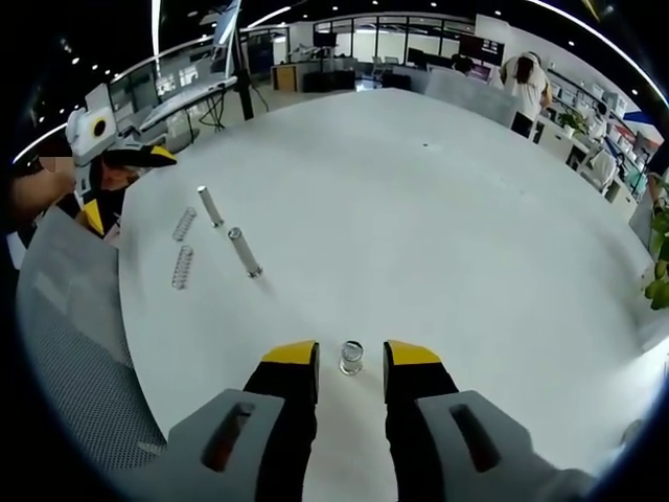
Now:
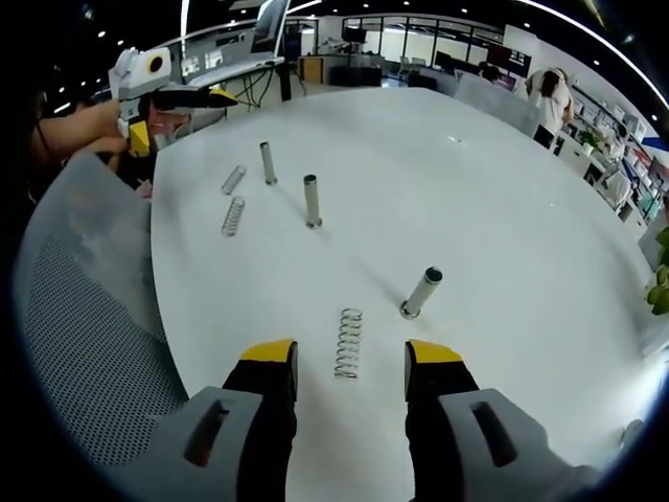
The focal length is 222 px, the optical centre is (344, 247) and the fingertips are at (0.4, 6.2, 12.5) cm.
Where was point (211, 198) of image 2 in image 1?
[165, 244]
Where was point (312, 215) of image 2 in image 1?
[250, 266]
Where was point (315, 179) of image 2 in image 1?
[241, 234]
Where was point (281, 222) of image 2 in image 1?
[229, 269]
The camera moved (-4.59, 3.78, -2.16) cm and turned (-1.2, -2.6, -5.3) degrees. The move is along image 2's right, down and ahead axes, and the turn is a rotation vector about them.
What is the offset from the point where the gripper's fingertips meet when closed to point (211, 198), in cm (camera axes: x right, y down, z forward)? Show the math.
Match in image 1: (165, 244)
Lens distortion: too large to triangulate
Depth ≈ 25.8 cm
Right of the camera ≈ -18.1 cm
Down from the camera ≈ -6.7 cm
Offset = (right, down, depth) - fingertips = (-18.1, -6.7, 25.8) - (0.4, 6.2, 12.5) = (-18.5, -12.9, 13.3) cm
Between the fingers? no
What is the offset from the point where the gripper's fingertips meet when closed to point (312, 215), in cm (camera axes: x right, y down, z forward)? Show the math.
Match in image 1: (250, 266)
Lens distortion: too large to triangulate
Depth ≈ 21.5 cm
Right of the camera = (x - centre x) * depth / focal length = (312 - 344) * 21.5 / 222 = -3.1 cm
Down from the camera = (y - centre y) * depth / focal length = (215 - 247) * 21.5 / 222 = -3.1 cm
Offset = (right, down, depth) - fingertips = (-3.1, -3.1, 21.5) - (0.4, 6.2, 12.5) = (-3.5, -9.3, 9.0) cm
Between the fingers? no
